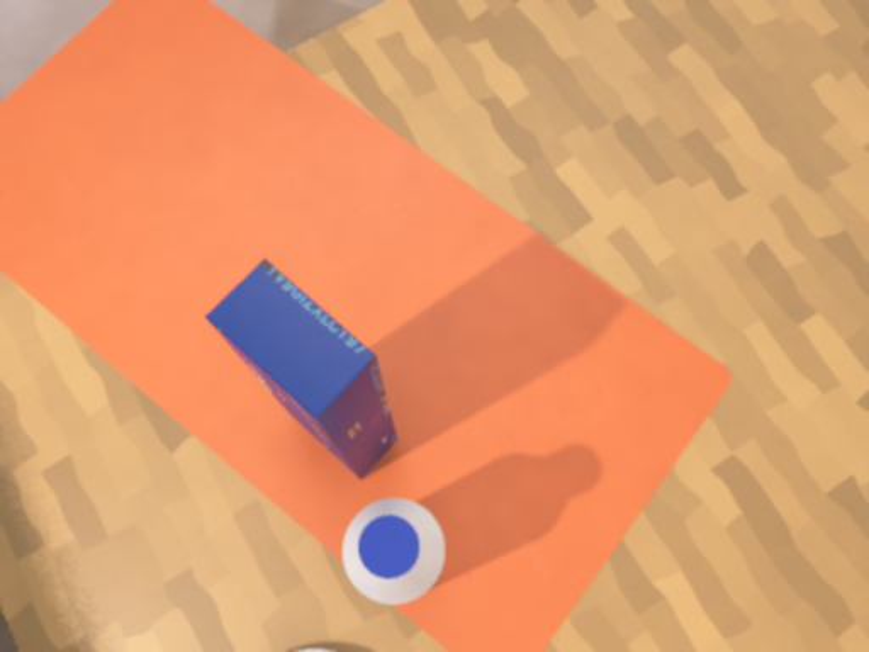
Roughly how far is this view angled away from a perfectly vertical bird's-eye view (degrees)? 17
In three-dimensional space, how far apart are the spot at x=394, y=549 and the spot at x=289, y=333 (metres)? 0.117
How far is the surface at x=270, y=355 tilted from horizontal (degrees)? 0
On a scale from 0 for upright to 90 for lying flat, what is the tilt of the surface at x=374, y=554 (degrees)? 90
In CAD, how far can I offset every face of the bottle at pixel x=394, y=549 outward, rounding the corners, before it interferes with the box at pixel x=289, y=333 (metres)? 0.031
